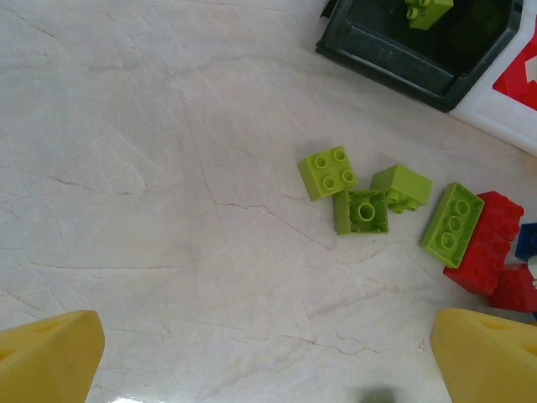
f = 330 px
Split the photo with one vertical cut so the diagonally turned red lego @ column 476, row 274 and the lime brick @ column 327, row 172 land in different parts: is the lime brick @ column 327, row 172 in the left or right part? left
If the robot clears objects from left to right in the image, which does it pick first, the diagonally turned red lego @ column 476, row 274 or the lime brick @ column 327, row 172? the lime brick
